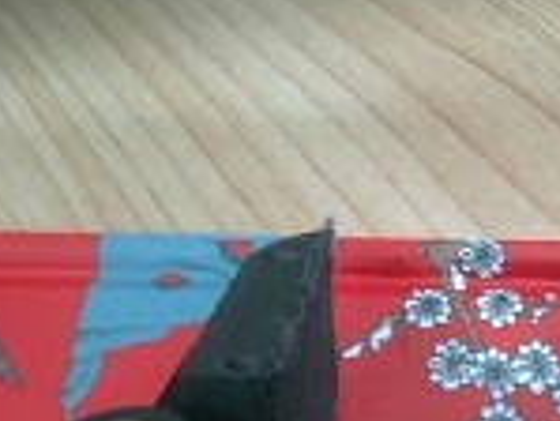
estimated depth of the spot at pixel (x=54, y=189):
156 millimetres.
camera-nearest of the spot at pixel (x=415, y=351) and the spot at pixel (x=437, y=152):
The spot at pixel (x=415, y=351).
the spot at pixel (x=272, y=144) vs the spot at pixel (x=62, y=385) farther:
The spot at pixel (x=272, y=144).
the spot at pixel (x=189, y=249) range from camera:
129 millimetres.
